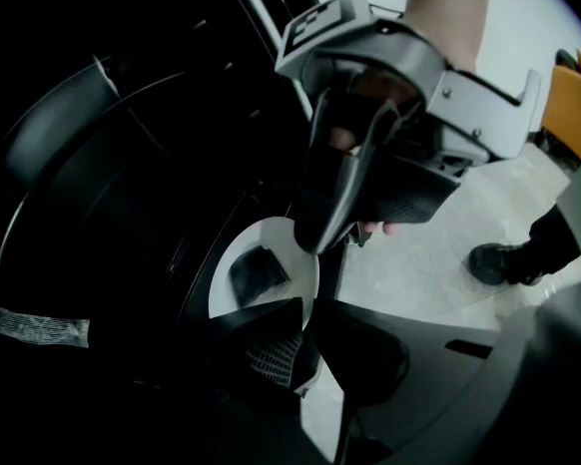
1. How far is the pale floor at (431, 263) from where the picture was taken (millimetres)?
278
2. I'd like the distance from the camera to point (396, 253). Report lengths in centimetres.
33.4
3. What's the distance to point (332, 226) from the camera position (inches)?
4.0
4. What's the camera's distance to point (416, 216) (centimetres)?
10.0
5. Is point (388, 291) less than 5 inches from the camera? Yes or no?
No.
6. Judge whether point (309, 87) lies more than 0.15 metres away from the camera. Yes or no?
No.
